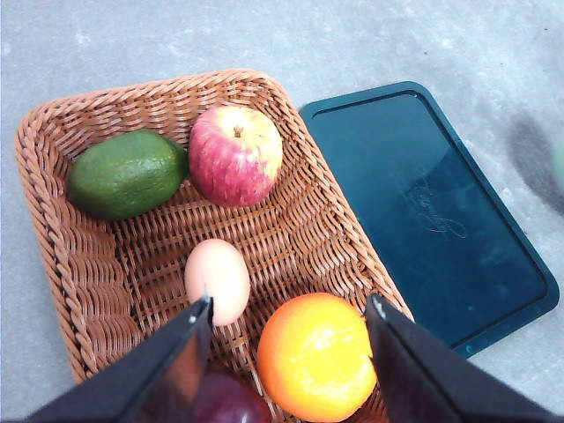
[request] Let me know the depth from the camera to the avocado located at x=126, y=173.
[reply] It's about 10.7 in away.
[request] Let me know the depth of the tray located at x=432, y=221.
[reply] It's about 15.1 in away.
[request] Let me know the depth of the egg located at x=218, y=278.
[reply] It's about 10.4 in away.
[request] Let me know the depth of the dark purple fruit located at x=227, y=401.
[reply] It's about 8.6 in away.
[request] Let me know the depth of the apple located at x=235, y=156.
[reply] It's about 10.8 in away.
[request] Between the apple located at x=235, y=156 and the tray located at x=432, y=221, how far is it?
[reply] Best guess: 8.2 in.
